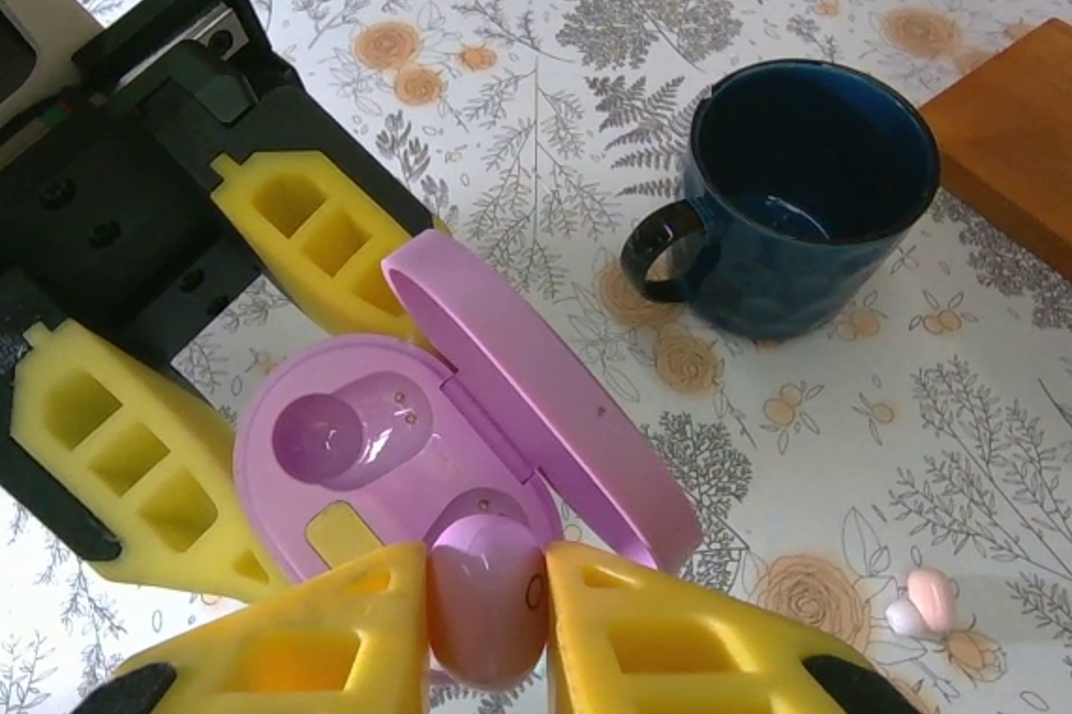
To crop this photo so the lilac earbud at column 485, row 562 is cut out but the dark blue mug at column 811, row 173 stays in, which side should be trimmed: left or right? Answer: left
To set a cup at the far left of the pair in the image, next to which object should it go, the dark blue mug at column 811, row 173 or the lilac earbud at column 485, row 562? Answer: the lilac earbud
